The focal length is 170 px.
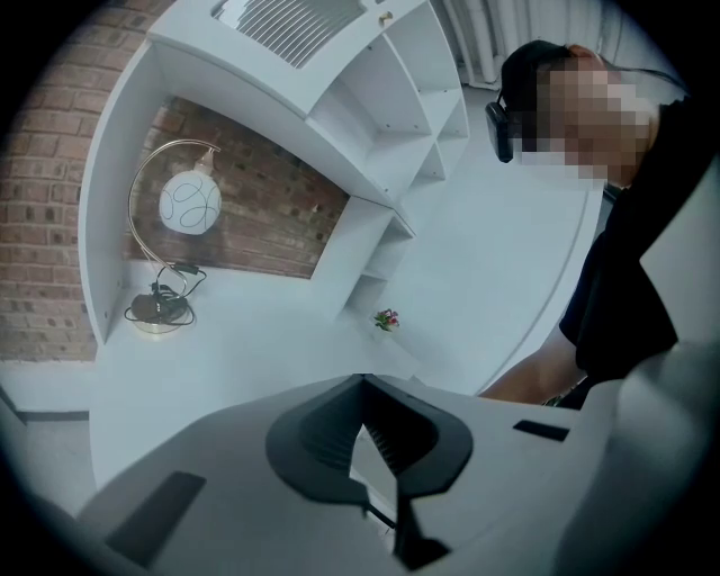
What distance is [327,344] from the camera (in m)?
0.560

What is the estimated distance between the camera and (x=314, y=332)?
0.584 meters

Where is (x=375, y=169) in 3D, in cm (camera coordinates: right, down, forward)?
(5.9, -47.7, 59.6)

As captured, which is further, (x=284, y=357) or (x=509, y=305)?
(x=509, y=305)

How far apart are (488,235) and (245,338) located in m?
1.146

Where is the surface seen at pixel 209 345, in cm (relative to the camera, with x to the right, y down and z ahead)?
(-35.8, 13.8, 31.2)

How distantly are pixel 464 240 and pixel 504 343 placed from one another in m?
0.596

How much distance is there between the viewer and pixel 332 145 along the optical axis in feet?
0.967

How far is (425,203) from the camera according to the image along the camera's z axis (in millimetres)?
771

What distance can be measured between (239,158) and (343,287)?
0.590 meters

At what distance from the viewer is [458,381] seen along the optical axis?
2.623 feet

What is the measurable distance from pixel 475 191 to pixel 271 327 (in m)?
1.208

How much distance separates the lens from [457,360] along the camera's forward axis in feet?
2.684

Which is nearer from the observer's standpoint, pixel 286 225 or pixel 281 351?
pixel 281 351

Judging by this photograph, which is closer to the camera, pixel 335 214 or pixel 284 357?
pixel 284 357

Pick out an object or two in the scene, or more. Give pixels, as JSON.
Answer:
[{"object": "globe lamp", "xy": [181, 203]}]

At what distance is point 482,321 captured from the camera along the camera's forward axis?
768 millimetres

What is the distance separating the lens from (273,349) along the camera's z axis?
1.381 feet
